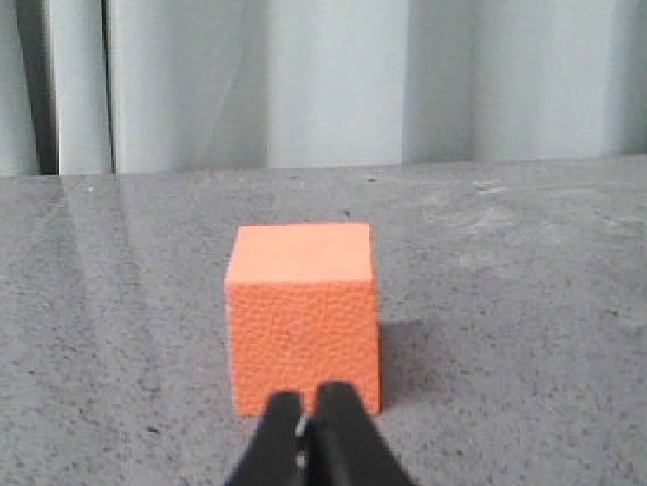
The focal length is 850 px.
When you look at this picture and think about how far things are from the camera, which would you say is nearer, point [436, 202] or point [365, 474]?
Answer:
point [365, 474]
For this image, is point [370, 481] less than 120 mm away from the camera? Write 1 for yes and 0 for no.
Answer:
1
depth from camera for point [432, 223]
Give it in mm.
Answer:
551
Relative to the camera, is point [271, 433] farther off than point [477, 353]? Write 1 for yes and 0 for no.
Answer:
0
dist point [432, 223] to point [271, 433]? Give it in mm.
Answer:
461
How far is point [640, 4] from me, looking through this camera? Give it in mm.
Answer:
638
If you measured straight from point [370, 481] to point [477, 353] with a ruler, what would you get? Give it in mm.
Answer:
311
